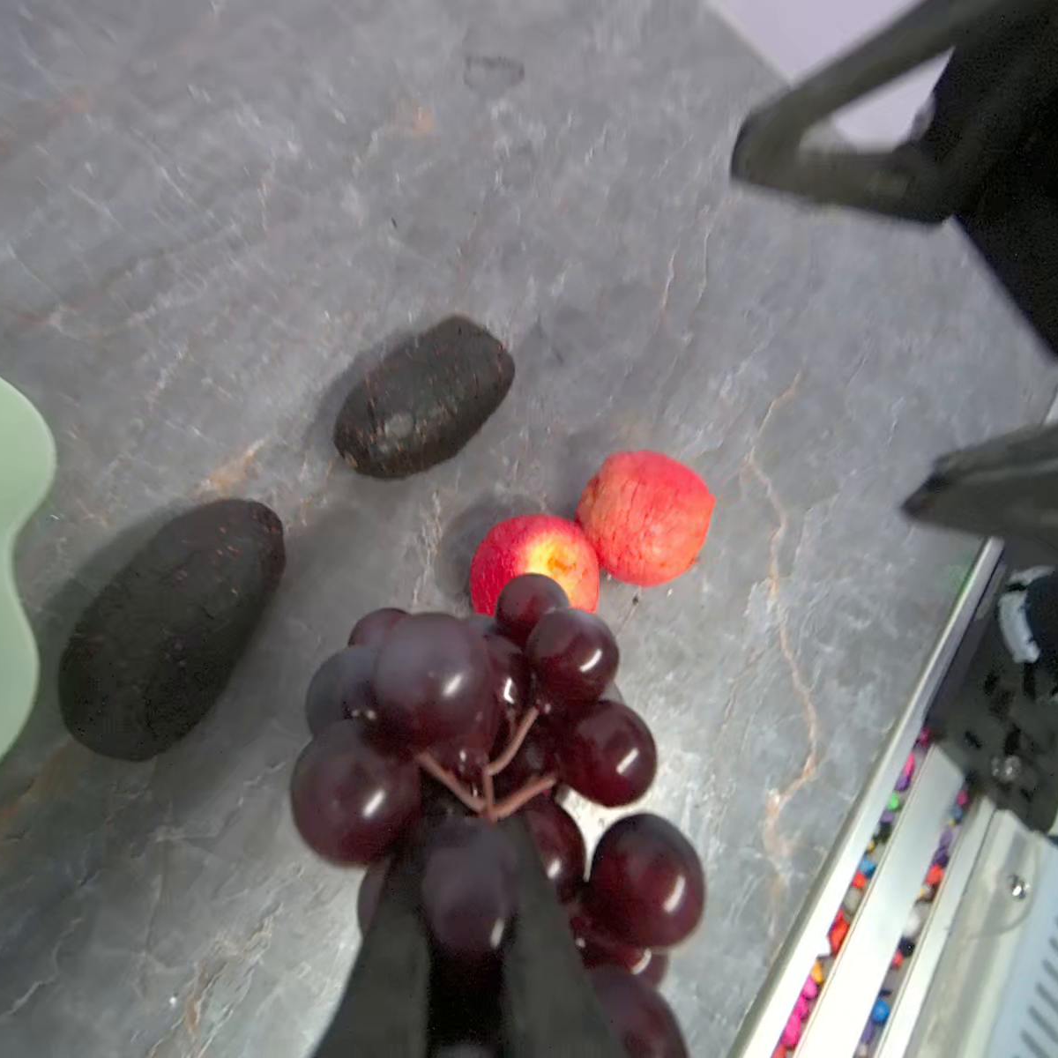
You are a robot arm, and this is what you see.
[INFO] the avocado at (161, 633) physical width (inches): 1.8
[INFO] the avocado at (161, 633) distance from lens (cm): 18.7
